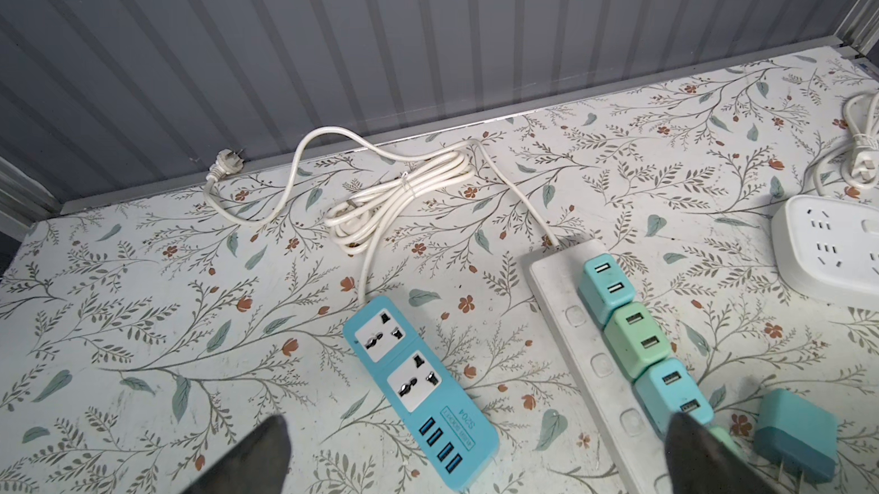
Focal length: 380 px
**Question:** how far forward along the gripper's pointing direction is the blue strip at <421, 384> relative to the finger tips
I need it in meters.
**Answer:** Still 0.157m.

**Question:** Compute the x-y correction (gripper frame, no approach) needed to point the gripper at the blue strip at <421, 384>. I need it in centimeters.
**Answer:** The alignment correction needed for the blue strip at <421, 384> in the tool frame is 4.2cm left and 16.0cm down.

